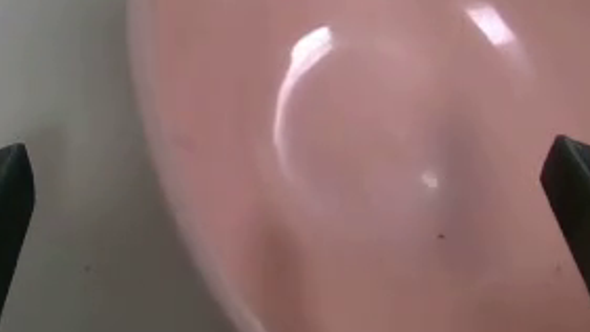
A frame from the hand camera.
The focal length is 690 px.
Say the depth of point (507,181). Answer in a sentence.
Answer: It's about 18 cm away.
I want to know how far point (213,28) is from the camera. Tell me briefly.
Answer: Somewhere near 14 cm.
What distance separates point (278,217) from the camera? Answer in a sentence.
Answer: The depth is 16 cm.
Tell me how far into the scene point (496,221) sits, measured from the camera. Tell me briefly.
Answer: Estimated at 18 cm.
